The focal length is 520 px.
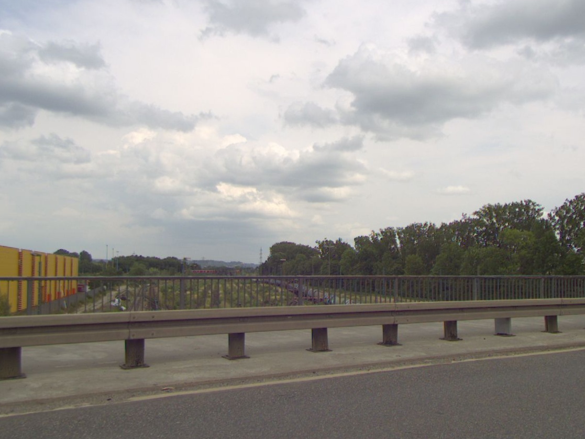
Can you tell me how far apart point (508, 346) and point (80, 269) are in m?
6.95

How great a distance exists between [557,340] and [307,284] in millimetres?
4615

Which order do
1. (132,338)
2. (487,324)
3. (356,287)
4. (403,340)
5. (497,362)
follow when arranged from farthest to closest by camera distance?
(356,287) → (487,324) → (403,340) → (497,362) → (132,338)

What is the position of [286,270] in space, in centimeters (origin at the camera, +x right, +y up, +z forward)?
(-12, -97, 1026)

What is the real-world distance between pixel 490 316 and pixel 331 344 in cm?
367

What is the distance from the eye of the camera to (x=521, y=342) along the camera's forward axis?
8.24m

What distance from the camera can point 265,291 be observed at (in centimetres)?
1003

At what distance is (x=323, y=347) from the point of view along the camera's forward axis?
23.4 feet

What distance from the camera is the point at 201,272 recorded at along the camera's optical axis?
9.33m

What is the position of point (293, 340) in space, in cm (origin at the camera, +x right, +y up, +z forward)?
(1, -175, 760)

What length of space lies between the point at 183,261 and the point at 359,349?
61.4 meters

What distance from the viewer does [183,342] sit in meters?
7.34

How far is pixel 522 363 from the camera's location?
6.87m

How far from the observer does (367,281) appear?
11.3 meters

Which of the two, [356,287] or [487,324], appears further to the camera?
[356,287]

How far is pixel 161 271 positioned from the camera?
896 centimetres

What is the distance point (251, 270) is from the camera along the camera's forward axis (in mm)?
9886

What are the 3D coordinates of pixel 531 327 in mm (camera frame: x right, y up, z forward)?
(4472, -1953, 9609)

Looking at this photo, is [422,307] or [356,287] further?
[356,287]

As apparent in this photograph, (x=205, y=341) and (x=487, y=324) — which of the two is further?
(x=487, y=324)

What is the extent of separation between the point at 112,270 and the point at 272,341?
305cm

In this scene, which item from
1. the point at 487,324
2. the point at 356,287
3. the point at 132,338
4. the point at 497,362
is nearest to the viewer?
the point at 132,338

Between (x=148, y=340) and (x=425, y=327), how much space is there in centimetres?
494
